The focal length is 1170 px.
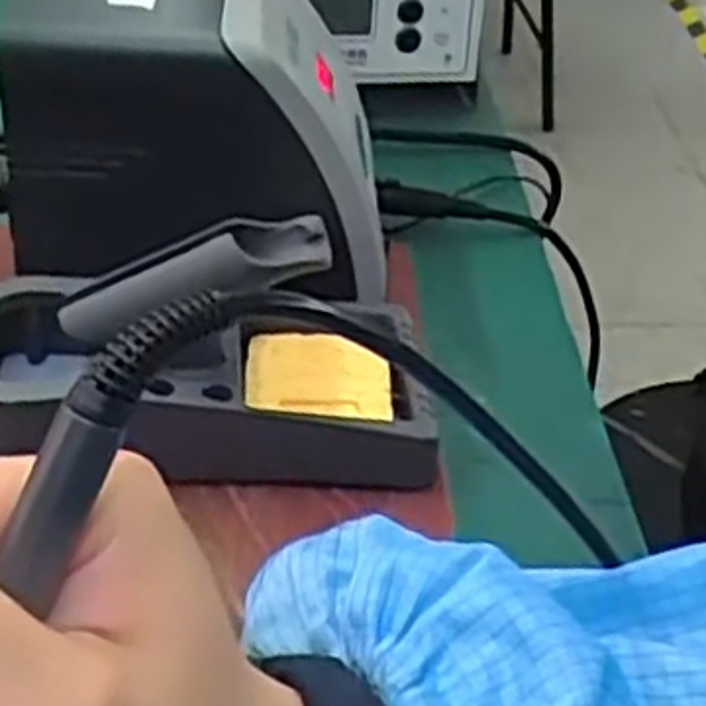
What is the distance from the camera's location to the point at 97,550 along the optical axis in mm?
225

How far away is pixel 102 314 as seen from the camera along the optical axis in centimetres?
40.5

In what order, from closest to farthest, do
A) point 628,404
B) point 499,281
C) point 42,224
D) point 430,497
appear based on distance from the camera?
point 430,497, point 42,224, point 499,281, point 628,404

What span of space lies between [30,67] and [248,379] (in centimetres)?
14.2

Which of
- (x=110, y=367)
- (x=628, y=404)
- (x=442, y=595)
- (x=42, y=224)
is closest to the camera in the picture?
(x=110, y=367)

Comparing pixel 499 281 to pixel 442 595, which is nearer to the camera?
pixel 442 595

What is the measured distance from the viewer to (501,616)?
0.273 meters

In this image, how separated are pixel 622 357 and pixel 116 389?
5.182 feet

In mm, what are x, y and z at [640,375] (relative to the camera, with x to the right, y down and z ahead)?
(422, 32, 1723)

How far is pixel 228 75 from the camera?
17.14 inches

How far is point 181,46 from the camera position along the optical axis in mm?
429

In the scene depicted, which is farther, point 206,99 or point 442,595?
point 206,99

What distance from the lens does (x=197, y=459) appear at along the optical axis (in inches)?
16.56

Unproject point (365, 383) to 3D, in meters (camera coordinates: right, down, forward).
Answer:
(0.005, 0.011, 0.438)

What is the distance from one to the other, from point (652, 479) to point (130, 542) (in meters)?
0.724

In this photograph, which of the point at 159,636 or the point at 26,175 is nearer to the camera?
the point at 159,636

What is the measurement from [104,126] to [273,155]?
66 mm

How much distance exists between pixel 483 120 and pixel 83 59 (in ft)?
0.964

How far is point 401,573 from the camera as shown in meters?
0.291

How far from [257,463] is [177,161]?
0.125 metres

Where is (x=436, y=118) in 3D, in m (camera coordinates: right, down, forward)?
(0.046, -0.131, 0.644)

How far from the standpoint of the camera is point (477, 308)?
0.517 meters

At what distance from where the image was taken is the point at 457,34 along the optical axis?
2.092 ft
